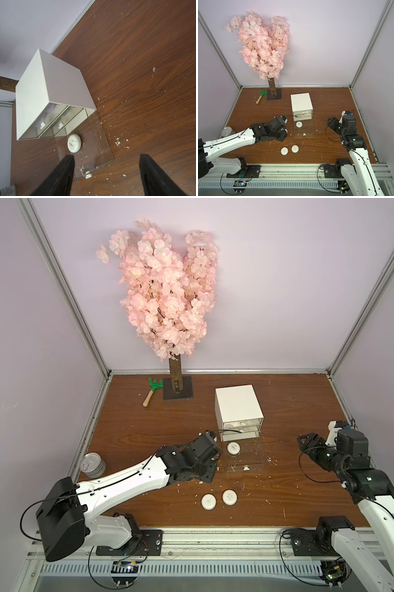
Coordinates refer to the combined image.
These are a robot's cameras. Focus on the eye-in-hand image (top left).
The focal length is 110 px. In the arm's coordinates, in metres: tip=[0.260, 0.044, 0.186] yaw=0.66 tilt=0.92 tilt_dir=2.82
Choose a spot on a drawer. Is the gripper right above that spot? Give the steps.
Drawer: pixel (98, 152)
Spot straight below the gripper: (152, 143)
Error right in the image ≈ -0.143 m
Error up in the image ≈ -0.034 m
Image right, in the arm's axes = (cos(yaw), sin(yaw)) = (cos(0.66), sin(0.66)) = (0.790, 0.613)
Image up, in the arm's axes = (-sin(yaw), cos(yaw)) = (-0.613, 0.790)
Move = error right × image right + error up × image up = -0.143 × (0.790, 0.613) + (-0.034) × (-0.613, 0.790) = (-0.092, -0.115) m
New position = tip + move = (0.260, 0.044) + (-0.092, -0.115) = (0.168, -0.071) m
Distance to move = √((-0.092)² + (-0.115)²) = 0.147 m
Lined up (within 0.02 m)? 0.147 ≥ 0.02, so no
